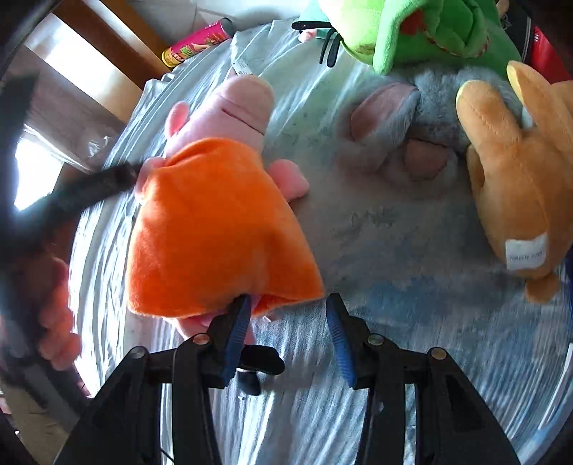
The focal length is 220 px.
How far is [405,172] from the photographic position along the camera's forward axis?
131mm

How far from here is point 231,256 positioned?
0.318ft

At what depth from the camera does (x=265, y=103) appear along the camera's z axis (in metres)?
0.135

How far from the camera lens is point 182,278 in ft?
0.295

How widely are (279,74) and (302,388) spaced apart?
316 millimetres

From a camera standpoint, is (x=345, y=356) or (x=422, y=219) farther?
(x=422, y=219)

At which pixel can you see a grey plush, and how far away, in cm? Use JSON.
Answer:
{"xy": [422, 118], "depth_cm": 10.3}

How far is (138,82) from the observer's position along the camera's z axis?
1.422 feet

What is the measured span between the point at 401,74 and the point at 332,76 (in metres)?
0.114

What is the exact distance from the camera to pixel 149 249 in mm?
88

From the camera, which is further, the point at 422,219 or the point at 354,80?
the point at 354,80

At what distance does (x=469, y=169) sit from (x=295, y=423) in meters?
0.228

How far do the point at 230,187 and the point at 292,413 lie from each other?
15.6 cm

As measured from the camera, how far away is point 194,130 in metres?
0.124

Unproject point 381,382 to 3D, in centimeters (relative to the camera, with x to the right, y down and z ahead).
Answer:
(3.0, 4.4, 5.4)

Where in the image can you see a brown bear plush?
(515, 171)

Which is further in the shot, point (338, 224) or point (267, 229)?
point (338, 224)

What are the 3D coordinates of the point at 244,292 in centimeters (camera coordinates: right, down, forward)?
(-2.1, 2.5, 10.6)

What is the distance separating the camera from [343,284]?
5.46 inches

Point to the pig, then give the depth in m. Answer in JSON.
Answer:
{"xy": [215, 221], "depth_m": 0.095}
